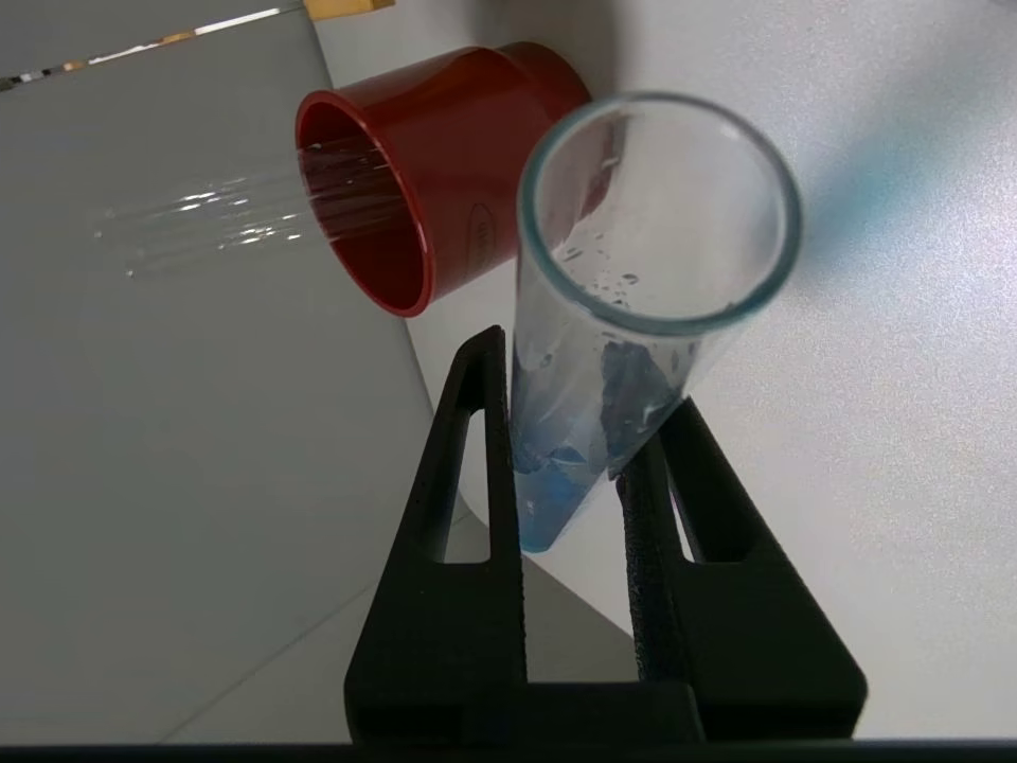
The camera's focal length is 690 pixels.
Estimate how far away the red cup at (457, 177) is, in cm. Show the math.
Physical span ≈ 7.4 cm
Opposite edges: (424, 61), (485, 272)
Span in pixels = √((485 - 424)² + (272 - 61)²) = 220 px
Depth = focal length × physical span / span in pixels = 690 × 7.4 / 220 = 23.2 cm
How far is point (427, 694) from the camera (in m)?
0.069
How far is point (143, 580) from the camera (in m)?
0.440
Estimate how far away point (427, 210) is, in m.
0.210
